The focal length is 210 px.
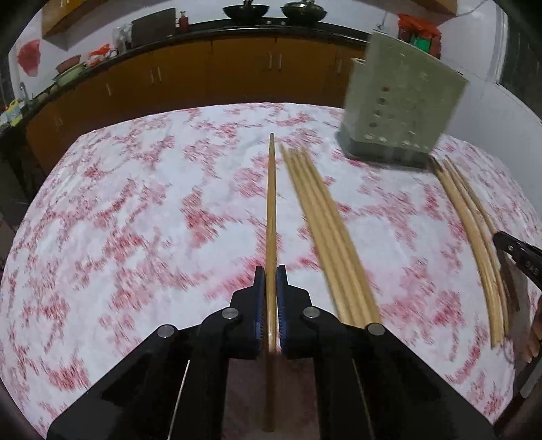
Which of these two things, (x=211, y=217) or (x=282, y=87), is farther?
(x=282, y=87)

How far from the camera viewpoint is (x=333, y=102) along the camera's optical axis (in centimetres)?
123.0

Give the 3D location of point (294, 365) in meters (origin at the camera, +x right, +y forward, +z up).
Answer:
(0.014, 0.098, -0.083)

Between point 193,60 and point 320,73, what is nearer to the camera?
point 193,60

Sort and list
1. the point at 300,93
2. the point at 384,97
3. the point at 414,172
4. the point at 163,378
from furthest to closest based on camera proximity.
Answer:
the point at 300,93, the point at 414,172, the point at 384,97, the point at 163,378

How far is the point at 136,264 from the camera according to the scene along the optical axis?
12.9 cm

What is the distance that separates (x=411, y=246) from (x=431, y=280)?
0.035 metres

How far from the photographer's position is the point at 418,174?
0.691 feet

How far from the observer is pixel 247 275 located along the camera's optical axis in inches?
5.18

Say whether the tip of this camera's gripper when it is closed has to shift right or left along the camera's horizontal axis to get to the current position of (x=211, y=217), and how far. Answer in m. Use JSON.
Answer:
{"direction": "left", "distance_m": 0.045}

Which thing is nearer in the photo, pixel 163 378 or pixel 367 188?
pixel 163 378

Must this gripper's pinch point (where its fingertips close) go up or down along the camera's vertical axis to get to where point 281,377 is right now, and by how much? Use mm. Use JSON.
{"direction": "down", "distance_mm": 54}

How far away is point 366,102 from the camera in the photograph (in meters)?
0.161

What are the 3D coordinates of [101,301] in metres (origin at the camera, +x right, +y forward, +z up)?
(-0.125, 0.107, -0.060)

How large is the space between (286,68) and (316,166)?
1.214 metres

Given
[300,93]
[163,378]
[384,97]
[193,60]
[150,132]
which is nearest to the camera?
[163,378]

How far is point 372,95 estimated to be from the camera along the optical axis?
0.153 meters

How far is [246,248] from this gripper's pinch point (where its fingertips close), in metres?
0.025

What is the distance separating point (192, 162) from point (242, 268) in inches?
5.04

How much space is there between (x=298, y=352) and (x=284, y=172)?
0.519 ft

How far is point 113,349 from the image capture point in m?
0.088

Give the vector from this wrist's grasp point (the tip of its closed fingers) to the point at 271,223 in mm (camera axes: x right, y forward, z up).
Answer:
(1, 21, 32)

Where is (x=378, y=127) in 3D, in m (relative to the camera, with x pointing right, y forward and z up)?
(0.112, 0.182, 0.096)

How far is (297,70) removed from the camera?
1.050 meters

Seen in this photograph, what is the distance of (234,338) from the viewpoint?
0.216 ft

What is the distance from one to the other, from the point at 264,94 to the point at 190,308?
1.372m

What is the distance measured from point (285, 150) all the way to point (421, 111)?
16.2 centimetres
